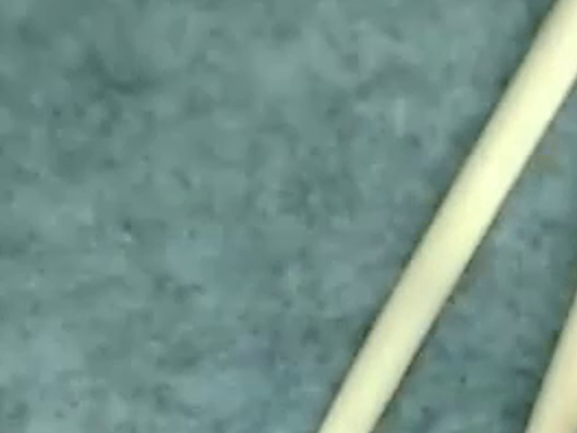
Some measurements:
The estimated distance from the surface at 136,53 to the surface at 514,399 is 0.056 m.
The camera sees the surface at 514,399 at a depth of 0.111 m.
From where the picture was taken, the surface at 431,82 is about 0.105 m away.
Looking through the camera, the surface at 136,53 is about 0.108 m away.
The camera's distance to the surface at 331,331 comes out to 0.112 m.
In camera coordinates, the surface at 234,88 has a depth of 0.108 m.
